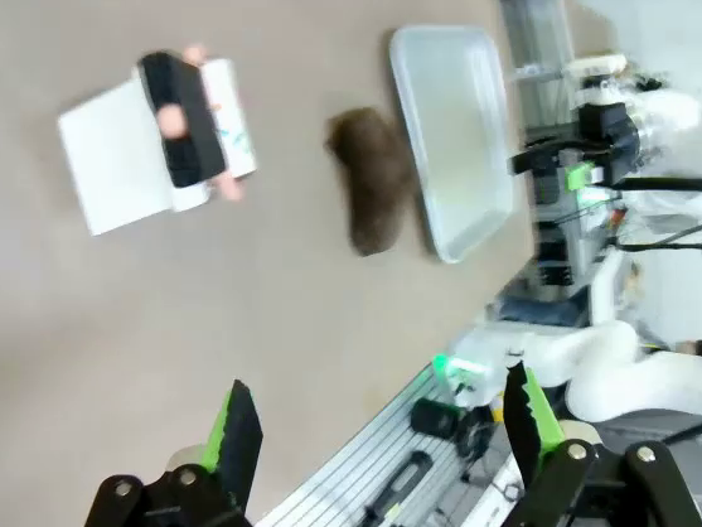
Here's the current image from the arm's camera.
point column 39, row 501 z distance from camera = 0.29 m
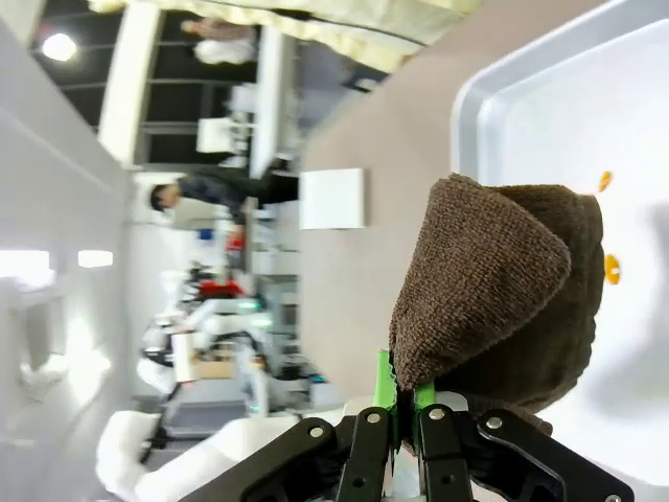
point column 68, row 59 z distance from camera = 4.10 m
